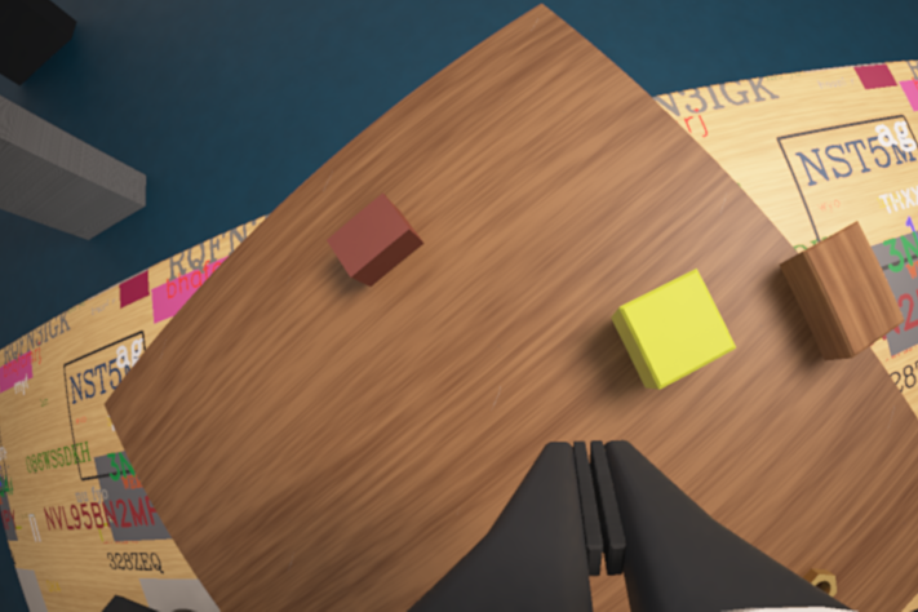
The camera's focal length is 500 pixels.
The block at pixel 843,293 on the left side of the tool? no
What 3D move, in the hand's own frame, puts the fingertips on the block at pixel 375,242, in metres? Just the number. Positive means right and up and forward. -0.087, 0.024, 0.140
What translation of the gripper, in its own frame, lands the fingertips on the nut, in metres? Just the number. Use signs: + is right and up and forward. 0.143, -0.139, 0.073
What left-right and up-down translation of the end effector aligns it with point 896,165, leaving depth alone, in metres? Just the number. Use signs: + is right and up. 0.214, 0.074
Tool tip moves 0.09 meters along its heading. Still short of point 648,133 afterwards? yes
How far is point 808,132 from the end of the gripper fingers, in metres? Just the number. 0.251
Where is point 648,133 vertically relative to where my hand is pointing, in the wrist camera image, in metres? Just the number. Count up as positive. 0.078
how far is the hand from the block at pixel 673,331 at the finger tips
[metres] Just the number. 0.115
